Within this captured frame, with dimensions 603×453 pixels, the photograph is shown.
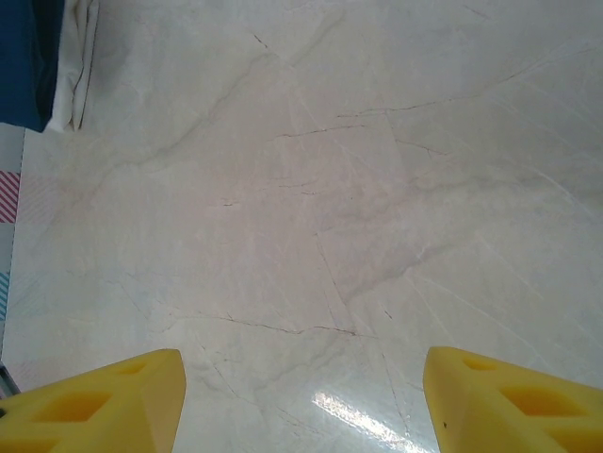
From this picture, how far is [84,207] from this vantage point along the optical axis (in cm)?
41.9

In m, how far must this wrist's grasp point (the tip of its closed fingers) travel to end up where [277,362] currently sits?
0.14

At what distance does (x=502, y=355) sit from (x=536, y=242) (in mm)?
48

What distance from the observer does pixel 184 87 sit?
0.30 m

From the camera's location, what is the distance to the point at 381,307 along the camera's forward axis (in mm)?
185

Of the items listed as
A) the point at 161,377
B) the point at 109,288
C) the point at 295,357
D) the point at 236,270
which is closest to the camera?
the point at 161,377

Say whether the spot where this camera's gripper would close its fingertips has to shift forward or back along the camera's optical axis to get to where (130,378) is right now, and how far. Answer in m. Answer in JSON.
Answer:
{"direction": "back", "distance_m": 0.018}

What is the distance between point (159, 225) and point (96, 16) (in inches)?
11.08

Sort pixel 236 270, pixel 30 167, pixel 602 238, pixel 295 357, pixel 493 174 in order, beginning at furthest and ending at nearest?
1. pixel 30 167
2. pixel 236 270
3. pixel 295 357
4. pixel 493 174
5. pixel 602 238

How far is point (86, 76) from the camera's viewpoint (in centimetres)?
42.3

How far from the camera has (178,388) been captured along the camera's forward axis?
90 millimetres

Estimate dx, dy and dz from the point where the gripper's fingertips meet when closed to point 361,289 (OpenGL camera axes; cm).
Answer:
(3.2, 0.3, -10.0)

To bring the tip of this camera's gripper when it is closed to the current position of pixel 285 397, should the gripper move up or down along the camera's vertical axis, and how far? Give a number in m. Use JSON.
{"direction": "down", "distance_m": 0.067}

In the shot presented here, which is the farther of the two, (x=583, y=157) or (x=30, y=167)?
(x=30, y=167)

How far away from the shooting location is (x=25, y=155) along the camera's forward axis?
56.7 cm

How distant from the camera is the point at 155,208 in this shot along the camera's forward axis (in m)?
0.32

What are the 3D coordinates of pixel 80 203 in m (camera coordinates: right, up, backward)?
(-0.252, 0.028, -0.427)

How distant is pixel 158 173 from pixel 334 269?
0.20 m

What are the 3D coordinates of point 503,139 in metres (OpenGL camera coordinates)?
(0.087, 0.037, -0.154)

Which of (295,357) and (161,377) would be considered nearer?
(161,377)

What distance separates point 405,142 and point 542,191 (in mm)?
63

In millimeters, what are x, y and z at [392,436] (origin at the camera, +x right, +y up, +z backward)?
(46, -101, -179)

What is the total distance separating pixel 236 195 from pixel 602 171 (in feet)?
0.65

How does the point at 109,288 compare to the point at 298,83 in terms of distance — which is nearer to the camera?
the point at 298,83

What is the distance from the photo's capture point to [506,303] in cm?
15.1

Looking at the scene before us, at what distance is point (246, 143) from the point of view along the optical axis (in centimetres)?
25.3
